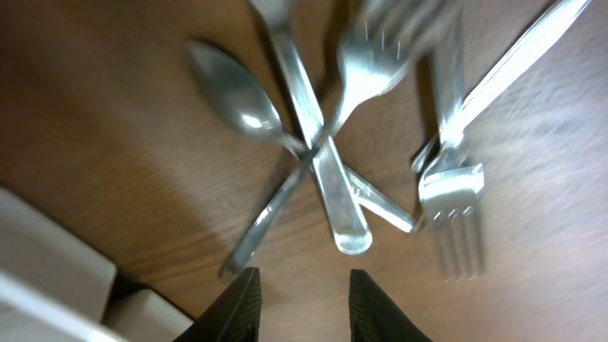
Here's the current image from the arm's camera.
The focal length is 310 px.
how far r the fingers from the thin metal utensil at 450,186
No need to be exact.
The fingertips are 9cm from the thin metal utensil at 450,186.
Estimate the left/right move needed to align the gripper with the metal spoon at 235,94. No need to be exact.
That's 3cm left.
what is distance of the metal spoon at 235,94 to the camera
No need to be exact.
Somewhere near 12cm.
